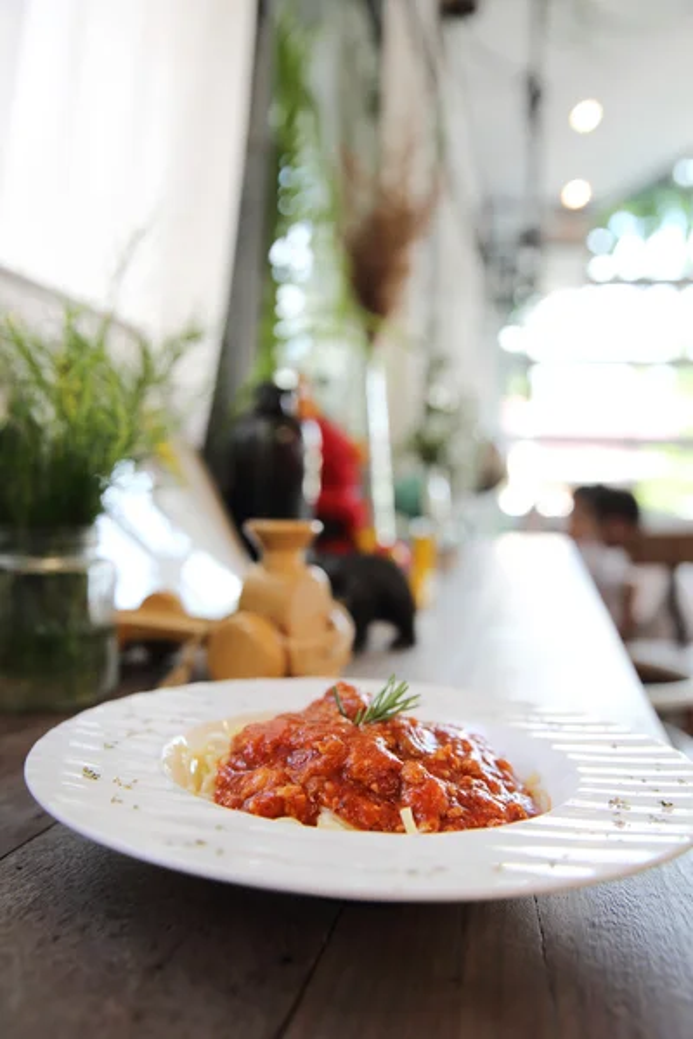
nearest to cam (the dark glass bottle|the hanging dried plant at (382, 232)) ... The dark glass bottle
